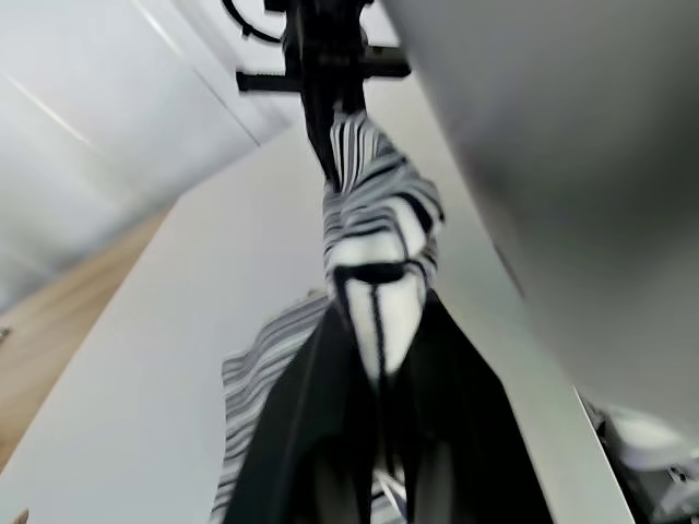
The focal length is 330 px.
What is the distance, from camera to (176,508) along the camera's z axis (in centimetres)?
24.4

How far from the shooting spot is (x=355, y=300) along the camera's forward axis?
0.200 ft

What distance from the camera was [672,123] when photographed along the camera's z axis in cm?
10.0

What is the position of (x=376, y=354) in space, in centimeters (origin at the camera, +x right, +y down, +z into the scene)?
(0.3, 1.4, 6.1)

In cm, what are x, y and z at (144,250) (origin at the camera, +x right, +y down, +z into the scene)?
(-42.2, -5.9, 64.8)

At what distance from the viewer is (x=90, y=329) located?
0.533 meters

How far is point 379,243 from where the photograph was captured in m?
0.062

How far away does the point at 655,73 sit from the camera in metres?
0.097

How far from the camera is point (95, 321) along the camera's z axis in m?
0.541

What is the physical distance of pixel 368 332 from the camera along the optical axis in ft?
0.200

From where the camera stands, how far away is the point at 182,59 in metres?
0.637
